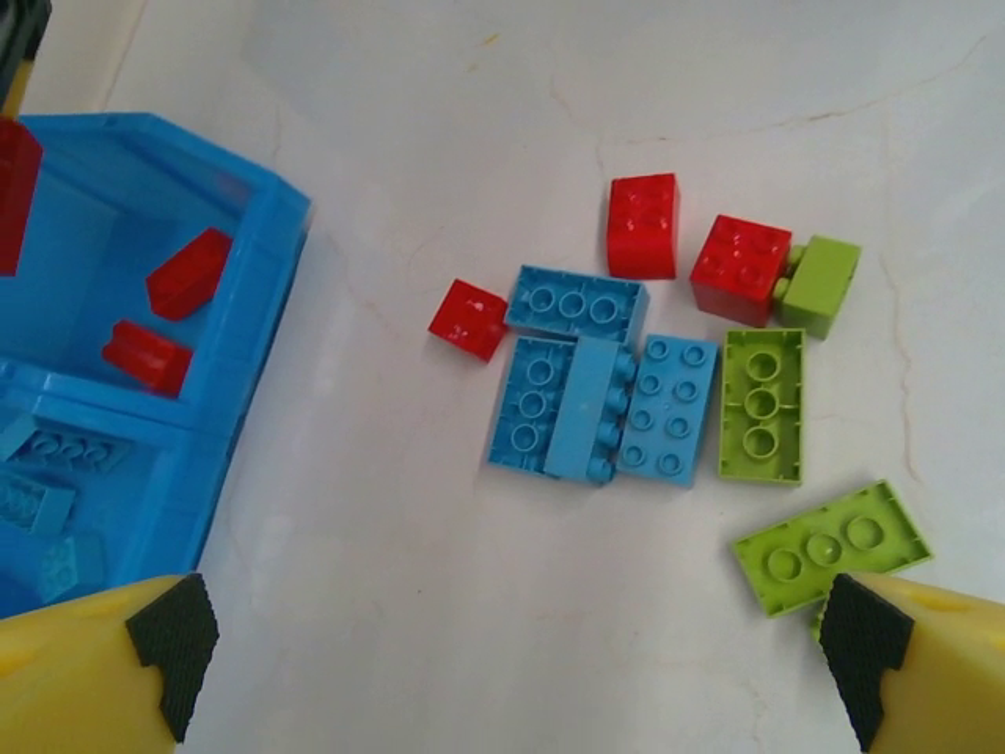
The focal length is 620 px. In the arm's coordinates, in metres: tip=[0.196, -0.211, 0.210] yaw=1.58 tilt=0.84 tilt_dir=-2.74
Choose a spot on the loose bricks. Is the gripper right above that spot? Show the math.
Loose bricks: at (597, 409)
Spot straight below the gripper: (692, 585)
Offset right in the image ≈ -0.028 m
Offset up in the image ≈ 0.073 m
Image right, in the arm's axes = (cos(yaw), sin(yaw)) = (cos(1.58), sin(1.58)) = (-0.009, 1.000)
Image up, in the arm's axes = (-sin(yaw), cos(yaw)) = (-1.000, -0.009)
Move = offset right · image right + offset up · image up = -0.028 · (-0.009, 1.000) + 0.073 · (-1.000, -0.009) = (-0.073, -0.029) m
New position = tip + move = (0.196, -0.211) + (-0.073, -0.029) = (0.123, -0.240) m
Distance to move = √((-0.073)² + (-0.029)²) = 0.079 m
Lined up (within 0.02 m)? 0.079 ≥ 0.02, so no
